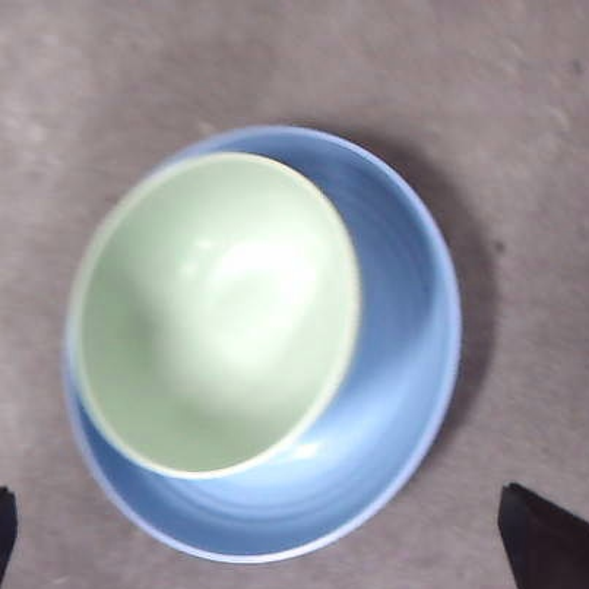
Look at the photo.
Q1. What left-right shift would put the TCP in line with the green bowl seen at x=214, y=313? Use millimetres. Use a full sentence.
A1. The left/right displacement of the green bowl seen at x=214, y=313 relative to the tool tip is 22 mm to the left.

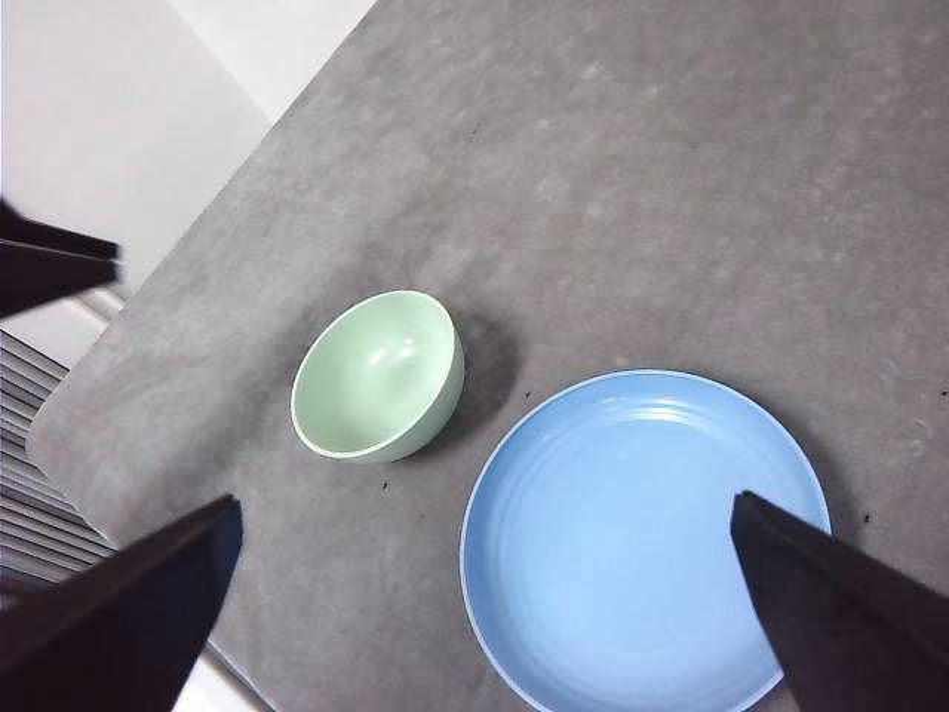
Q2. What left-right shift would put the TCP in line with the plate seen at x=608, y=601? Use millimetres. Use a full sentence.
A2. The left/right displacement of the plate seen at x=608, y=601 relative to the tool tip is 66 mm to the right.

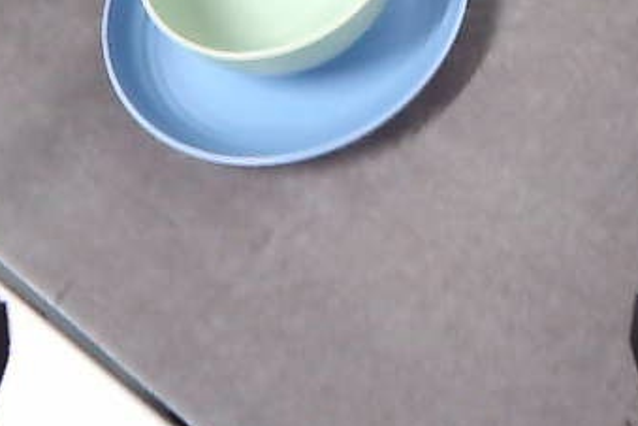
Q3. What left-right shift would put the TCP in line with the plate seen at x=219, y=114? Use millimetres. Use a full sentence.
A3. The left/right displacement of the plate seen at x=219, y=114 relative to the tool tip is 52 mm to the left.

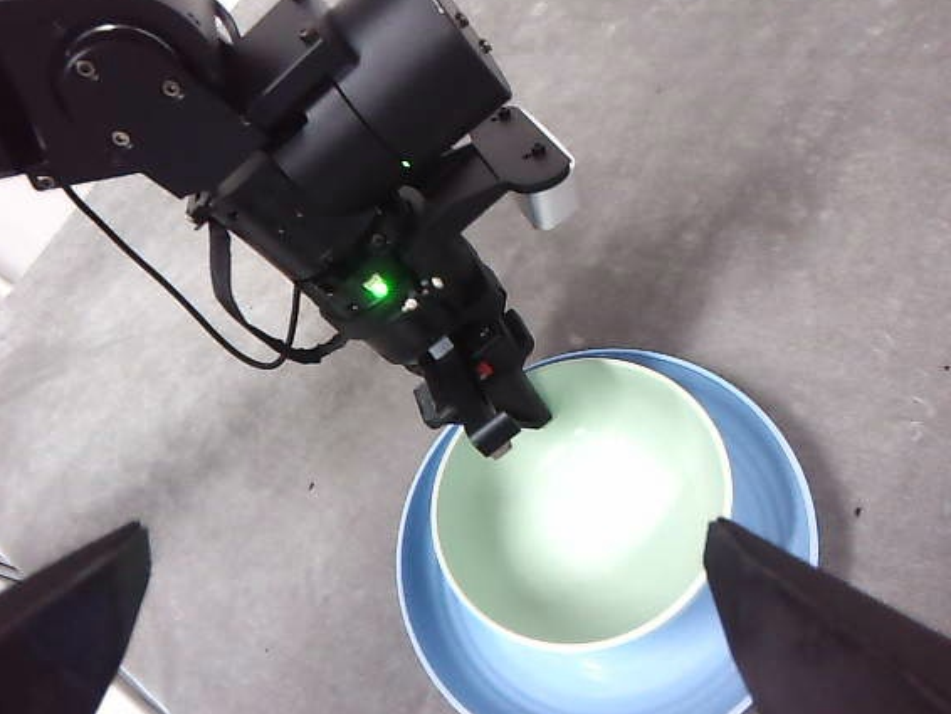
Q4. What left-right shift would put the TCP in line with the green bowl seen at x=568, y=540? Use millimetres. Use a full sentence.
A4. The left/right displacement of the green bowl seen at x=568, y=540 relative to the tool tip is 71 mm to the right.

